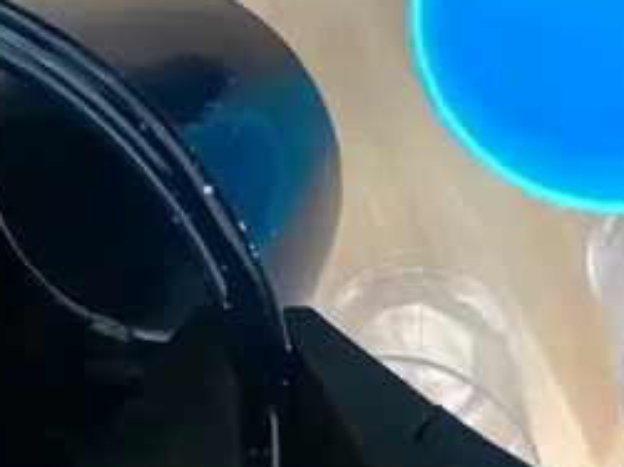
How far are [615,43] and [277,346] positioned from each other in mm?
193

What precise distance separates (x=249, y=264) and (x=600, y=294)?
216mm

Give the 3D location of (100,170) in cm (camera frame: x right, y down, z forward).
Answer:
(-4.1, -1.2, 15.0)

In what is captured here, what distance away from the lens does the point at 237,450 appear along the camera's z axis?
69 mm

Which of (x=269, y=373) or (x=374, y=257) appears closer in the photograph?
(x=269, y=373)

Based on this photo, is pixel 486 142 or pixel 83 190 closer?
pixel 83 190

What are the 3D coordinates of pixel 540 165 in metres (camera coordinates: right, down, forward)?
(0.050, -0.015, 0.186)

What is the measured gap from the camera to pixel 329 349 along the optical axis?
3.66 inches

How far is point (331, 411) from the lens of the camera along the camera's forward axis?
0.079 metres

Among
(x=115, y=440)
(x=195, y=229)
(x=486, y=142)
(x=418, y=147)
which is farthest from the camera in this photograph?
(x=418, y=147)

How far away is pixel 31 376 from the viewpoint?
0.151 metres

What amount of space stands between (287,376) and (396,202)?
0.191m

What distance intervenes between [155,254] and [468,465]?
98mm

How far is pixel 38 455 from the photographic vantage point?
5.52 inches

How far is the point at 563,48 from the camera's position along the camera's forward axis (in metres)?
0.251

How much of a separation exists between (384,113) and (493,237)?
55 mm

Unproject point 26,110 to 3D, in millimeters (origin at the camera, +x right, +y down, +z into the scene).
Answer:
(-55, -23, 147)

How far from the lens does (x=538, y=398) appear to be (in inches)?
11.52

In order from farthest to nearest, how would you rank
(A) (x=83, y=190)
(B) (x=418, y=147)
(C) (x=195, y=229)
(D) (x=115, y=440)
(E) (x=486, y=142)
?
(B) (x=418, y=147), (E) (x=486, y=142), (A) (x=83, y=190), (C) (x=195, y=229), (D) (x=115, y=440)

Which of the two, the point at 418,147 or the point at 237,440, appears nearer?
the point at 237,440

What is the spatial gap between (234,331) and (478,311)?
0.205m

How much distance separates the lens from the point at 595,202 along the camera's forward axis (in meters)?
0.170

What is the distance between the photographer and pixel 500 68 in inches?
9.79
